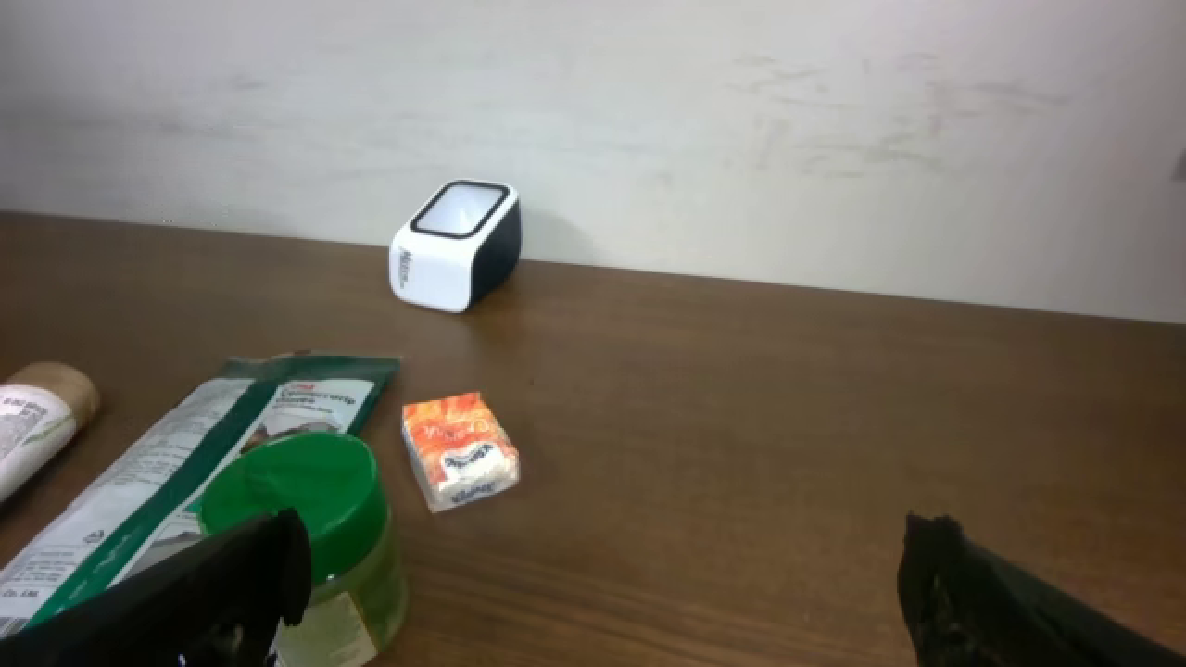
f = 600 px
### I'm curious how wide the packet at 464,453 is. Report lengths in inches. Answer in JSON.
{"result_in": 2.1}

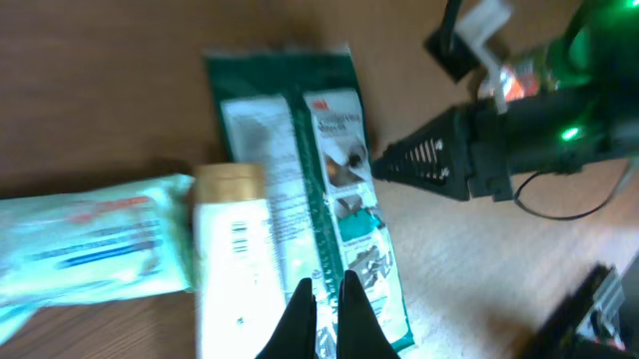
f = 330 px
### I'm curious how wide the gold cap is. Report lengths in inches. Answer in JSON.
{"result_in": 1.1}

